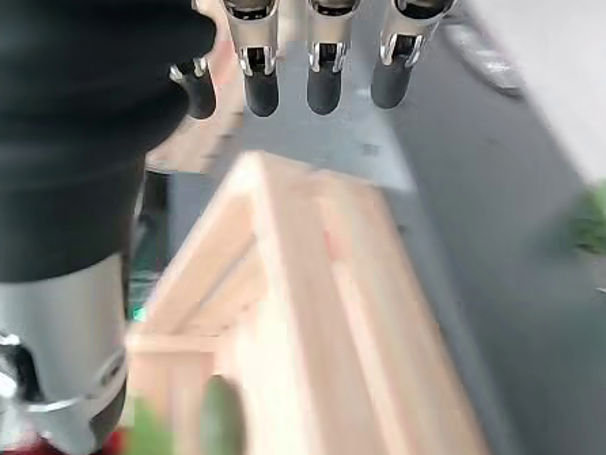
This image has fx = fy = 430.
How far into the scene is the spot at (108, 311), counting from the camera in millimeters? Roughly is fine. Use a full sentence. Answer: The image puts the spot at (108, 311) at a depth of 81 millimeters.
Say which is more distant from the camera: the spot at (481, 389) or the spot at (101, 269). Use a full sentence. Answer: Of the spot at (481, 389) and the spot at (101, 269), the more distant from the viewpoint is the spot at (481, 389).
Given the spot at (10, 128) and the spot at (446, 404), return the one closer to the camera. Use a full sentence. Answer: Out of the spot at (10, 128) and the spot at (446, 404), closest to the camera is the spot at (10, 128).
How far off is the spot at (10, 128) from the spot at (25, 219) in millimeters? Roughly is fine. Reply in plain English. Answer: Straight-line distance, the spot at (25, 219) to the spot at (10, 128): 15 millimeters.
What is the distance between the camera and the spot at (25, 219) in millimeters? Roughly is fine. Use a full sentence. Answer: In camera coordinates, the spot at (25, 219) has a depth of 59 millimeters.
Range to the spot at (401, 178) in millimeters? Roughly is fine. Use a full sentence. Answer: The estimated depth of the spot at (401, 178) from the camera is 430 millimeters.
